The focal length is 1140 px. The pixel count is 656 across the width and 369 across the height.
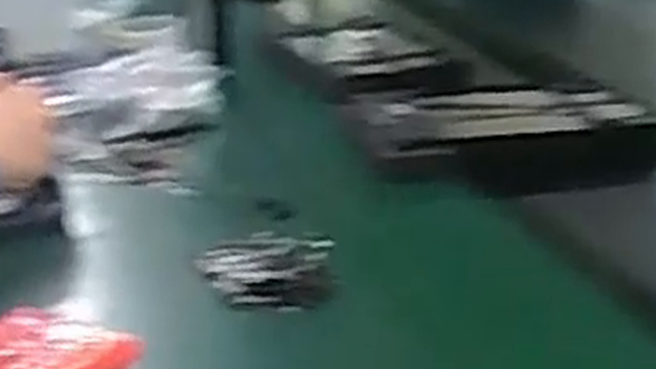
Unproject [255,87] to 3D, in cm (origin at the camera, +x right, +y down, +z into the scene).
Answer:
(-6.8, -9.0, 107.0)

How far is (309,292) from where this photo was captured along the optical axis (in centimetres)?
68.8

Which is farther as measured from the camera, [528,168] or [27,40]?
[27,40]

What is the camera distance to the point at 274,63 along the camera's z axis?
1142 mm

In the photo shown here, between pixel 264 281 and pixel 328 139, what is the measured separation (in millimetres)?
270

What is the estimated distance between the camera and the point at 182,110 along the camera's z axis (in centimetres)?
101.1

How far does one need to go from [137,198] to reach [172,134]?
0.462 feet

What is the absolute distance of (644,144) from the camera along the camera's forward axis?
956 millimetres

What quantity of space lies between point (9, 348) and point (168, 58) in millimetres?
477

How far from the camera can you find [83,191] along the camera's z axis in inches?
34.66

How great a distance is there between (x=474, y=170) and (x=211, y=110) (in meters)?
0.245

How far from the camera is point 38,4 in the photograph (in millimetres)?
1230

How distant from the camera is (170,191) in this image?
2.836 ft

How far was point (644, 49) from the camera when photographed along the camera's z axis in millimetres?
1422

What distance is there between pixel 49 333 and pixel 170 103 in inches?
16.83

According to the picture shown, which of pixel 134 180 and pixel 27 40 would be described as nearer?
pixel 134 180

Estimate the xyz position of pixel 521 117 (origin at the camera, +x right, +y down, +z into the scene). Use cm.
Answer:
(16.4, -5.6, 98.7)

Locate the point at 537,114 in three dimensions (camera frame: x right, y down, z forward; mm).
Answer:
(178, -59, 991)

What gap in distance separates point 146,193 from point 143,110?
0.154 meters

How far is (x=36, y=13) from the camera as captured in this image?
1225 mm
